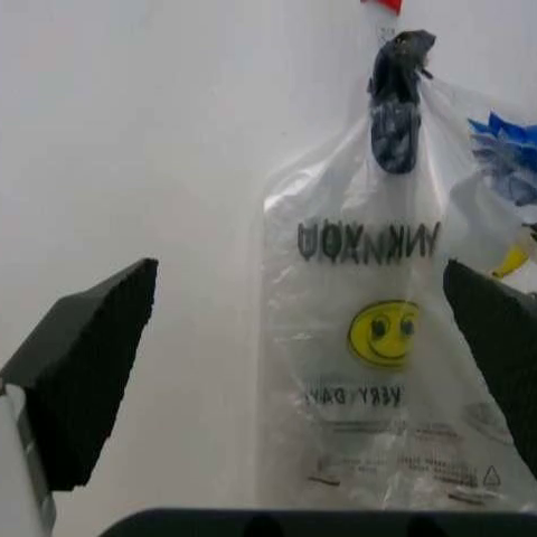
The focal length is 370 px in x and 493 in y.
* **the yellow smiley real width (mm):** 77
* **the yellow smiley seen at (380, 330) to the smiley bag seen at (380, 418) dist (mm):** 80
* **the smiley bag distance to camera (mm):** 442
